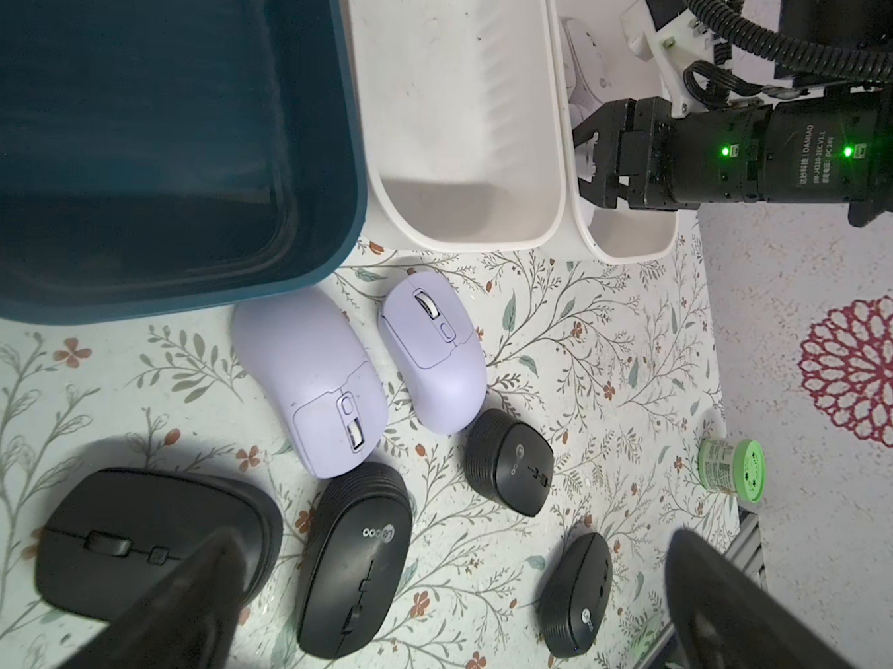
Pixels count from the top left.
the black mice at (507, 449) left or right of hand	right
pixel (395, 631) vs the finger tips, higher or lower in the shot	lower
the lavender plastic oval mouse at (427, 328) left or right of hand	left
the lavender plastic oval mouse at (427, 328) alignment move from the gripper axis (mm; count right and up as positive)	[-22, -56]
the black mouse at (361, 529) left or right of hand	left
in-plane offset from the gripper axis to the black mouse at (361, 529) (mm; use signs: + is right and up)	[-55, -130]
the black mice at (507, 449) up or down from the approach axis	down
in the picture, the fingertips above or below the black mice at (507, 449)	below
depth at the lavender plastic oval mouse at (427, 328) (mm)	286
